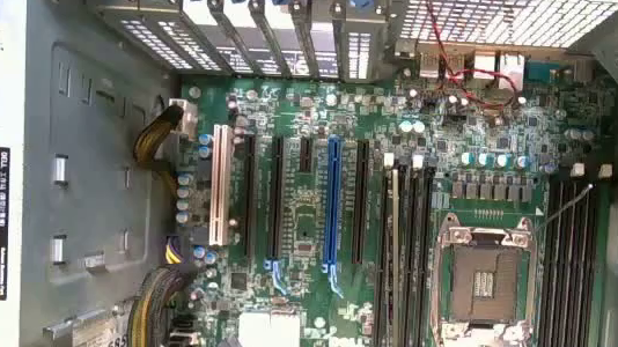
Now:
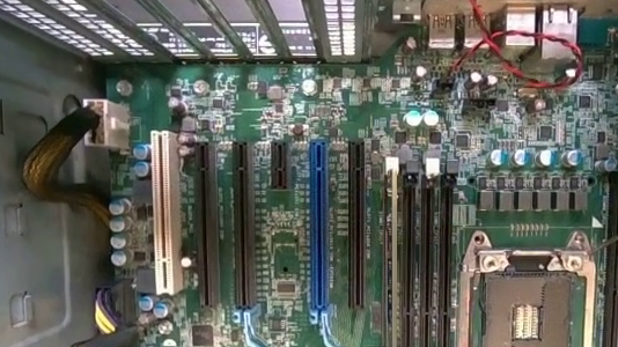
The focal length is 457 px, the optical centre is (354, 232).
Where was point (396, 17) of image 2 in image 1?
[397, 54]
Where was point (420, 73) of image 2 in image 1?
[413, 94]
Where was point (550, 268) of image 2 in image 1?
[503, 244]
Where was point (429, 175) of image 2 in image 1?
[415, 168]
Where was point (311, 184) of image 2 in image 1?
[329, 171]
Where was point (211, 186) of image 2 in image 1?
[254, 168]
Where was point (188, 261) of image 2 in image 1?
[234, 222]
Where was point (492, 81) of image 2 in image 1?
[464, 103]
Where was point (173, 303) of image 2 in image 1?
[218, 254]
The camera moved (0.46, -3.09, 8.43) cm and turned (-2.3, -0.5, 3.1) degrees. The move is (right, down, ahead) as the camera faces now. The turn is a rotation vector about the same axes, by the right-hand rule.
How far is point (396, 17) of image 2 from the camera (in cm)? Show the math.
In image 1: (397, 54)
Lens distortion: small
With the camera's turn undone = (397, 54) rotated by (2.3, 0.5, -3.1) degrees = (391, 30)
Parallax in y = 30 - 17 = 13 px
Pixels from centre = 30 - 232 = -202 px
Depth = (focal length * move down - pixels from centre * move ahead) / parallax = (457 * (-3.09) - (-202) * 8.43) / 13 = (-1412.13 - (-1702.86)) / 13 = 290.73 / 13 = 22.4 cm
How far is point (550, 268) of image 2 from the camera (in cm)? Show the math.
In image 1: (503, 244)
Lens distortion: small
With the camera's turn undone = (503, 244) rotated by (2.3, 0.5, -3.1) degrees = (507, 217)
Parallax in y = 217 - 268 = -51 px
Pixels from centre = 217 - 232 = -15 px
Depth = (focal length * move down - pixels from centre * move ahead) / parallax = (457 * (-3.09) - (-15) * 8.43) / (-51) = (-1412.13 - (-126.45)) / (-51) = -1285.68 / (-51) = 25.2 cm
